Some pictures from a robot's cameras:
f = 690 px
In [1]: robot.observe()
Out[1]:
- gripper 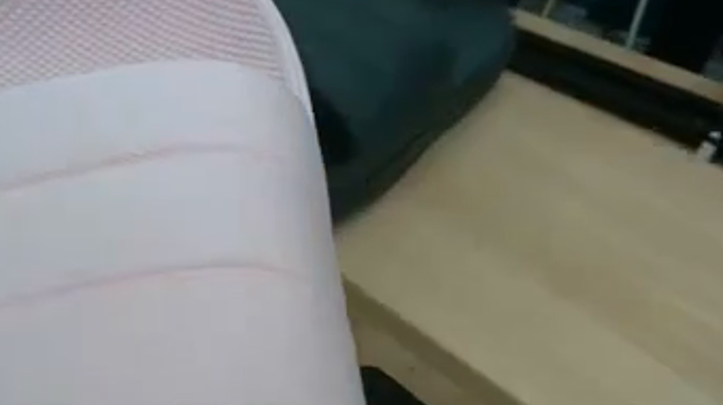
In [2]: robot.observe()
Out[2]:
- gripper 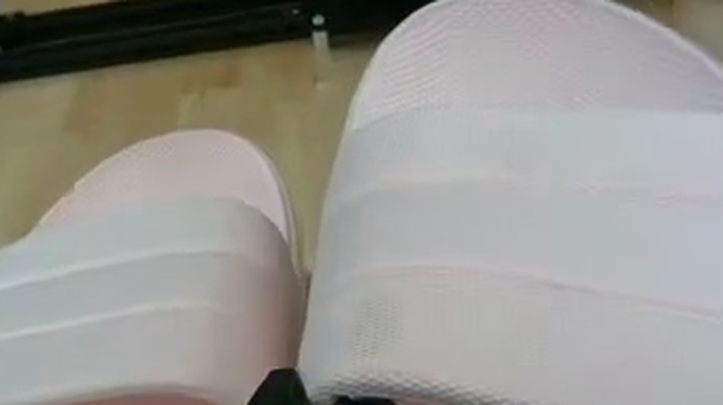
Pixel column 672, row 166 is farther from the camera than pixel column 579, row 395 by 3.3 cm.
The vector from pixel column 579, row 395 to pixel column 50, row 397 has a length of 9.3 cm.
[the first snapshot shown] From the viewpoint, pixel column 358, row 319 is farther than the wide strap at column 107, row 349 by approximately 16.5 cm.
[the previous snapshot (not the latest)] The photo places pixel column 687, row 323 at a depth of 26.9 cm.
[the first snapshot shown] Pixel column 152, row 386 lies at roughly 7.5 cm from the camera.
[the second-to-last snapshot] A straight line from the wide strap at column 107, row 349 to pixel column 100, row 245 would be 1.7 cm long.
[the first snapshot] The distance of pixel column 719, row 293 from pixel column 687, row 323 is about 2.7 cm.
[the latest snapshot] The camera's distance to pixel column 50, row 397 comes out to 12.2 cm.
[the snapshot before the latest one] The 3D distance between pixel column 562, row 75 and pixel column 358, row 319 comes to 58.1 cm.
